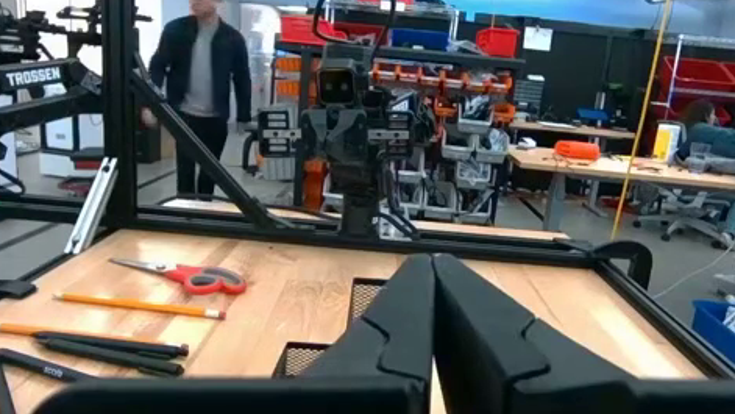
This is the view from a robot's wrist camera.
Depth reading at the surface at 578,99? 14.6 ft
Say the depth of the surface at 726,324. 6.8 ft
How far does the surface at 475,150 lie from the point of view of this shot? 7.2 ft
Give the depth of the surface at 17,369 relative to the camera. 1.4 ft
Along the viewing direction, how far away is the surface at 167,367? 1.4 ft
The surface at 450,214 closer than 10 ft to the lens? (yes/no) yes
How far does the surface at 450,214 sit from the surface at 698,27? 12.8 ft
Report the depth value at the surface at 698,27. 14.9 ft
